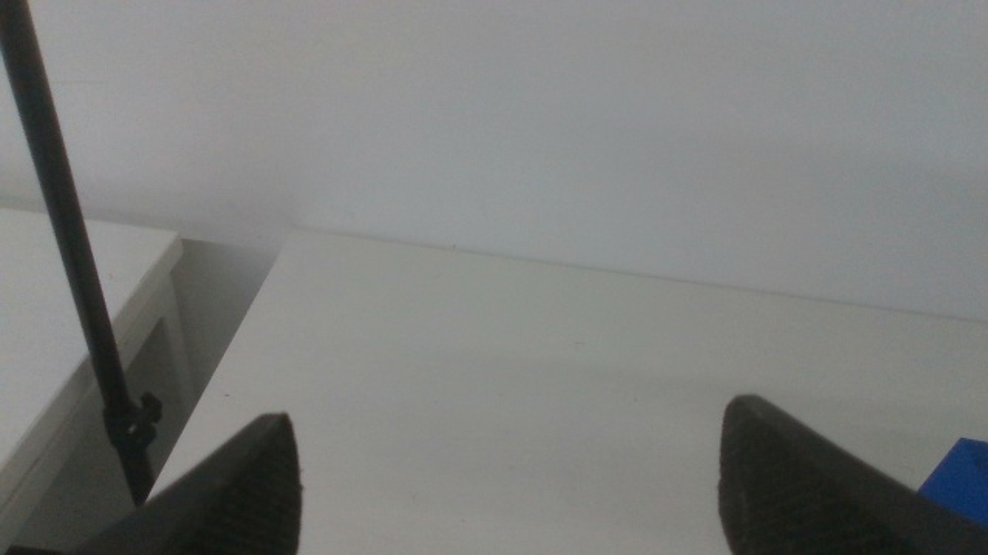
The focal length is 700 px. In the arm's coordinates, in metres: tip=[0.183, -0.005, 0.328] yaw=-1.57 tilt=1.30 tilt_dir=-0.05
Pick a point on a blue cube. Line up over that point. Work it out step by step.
Blue cube: pixel (965, 478)
Spot straight below the gripper: below the image
Error right in the image ≈ 0.279 m
Error up in the image ≈ 0.159 m
Image right, in the arm's axes = (cos(yaw), sin(yaw)) = (cos(-1.57), sin(-1.57)) = (0.001, -1.000)
Image up, in the arm's axes = (-sin(yaw), cos(yaw)) = (1.000, 0.001)
Move = error right * image right + error up * image up = 0.279 * (0.001, -1.000) + 0.159 * (1.000, 0.001) = (0.159, -0.279) m
Target = tip + move = (0.183, -0.005) + (0.159, -0.279) = (0.342, -0.284) m
Distance to move = sqrt(0.159^2 + (-0.279)^2) = 0.321 m
Lined up already (within 0.02 m)? 0.321 >= 0.02, so no
